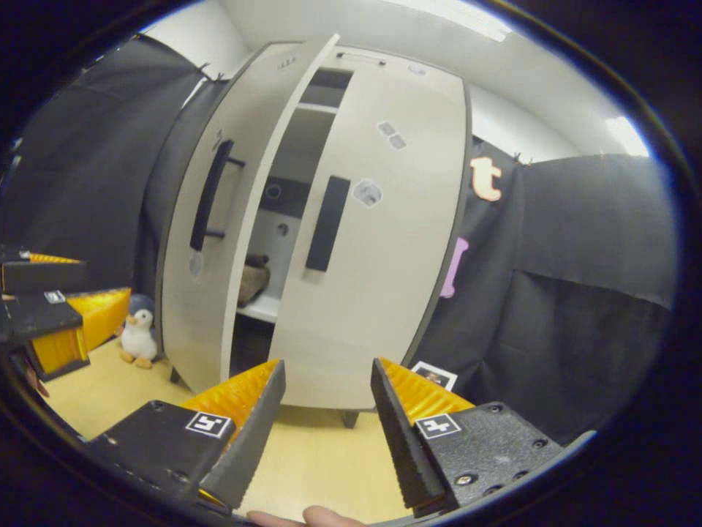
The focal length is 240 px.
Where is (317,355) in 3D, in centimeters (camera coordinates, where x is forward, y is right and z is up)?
(35.7, -5.2, -17.2)

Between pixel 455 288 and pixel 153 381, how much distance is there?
48.31 inches

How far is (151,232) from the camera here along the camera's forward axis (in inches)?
23.09

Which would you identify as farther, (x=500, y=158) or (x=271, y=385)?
(x=500, y=158)

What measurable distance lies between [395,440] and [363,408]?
414 millimetres

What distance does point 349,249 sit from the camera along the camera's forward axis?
1.125 ft

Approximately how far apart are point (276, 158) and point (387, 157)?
0.46 meters

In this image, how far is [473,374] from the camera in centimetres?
108.4

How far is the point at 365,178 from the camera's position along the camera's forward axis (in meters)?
0.33

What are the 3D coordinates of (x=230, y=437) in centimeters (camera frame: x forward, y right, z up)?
(5.3, -4.1, -7.1)

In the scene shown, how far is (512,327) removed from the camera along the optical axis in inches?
37.77

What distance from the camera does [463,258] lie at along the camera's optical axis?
1019mm

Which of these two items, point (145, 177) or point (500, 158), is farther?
point (500, 158)

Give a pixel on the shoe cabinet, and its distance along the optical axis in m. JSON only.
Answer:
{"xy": [368, 293], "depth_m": 0.362}

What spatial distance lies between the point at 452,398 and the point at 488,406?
0.073 ft

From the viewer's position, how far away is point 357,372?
1.253ft

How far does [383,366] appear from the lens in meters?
0.13

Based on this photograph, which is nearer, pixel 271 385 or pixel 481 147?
pixel 271 385
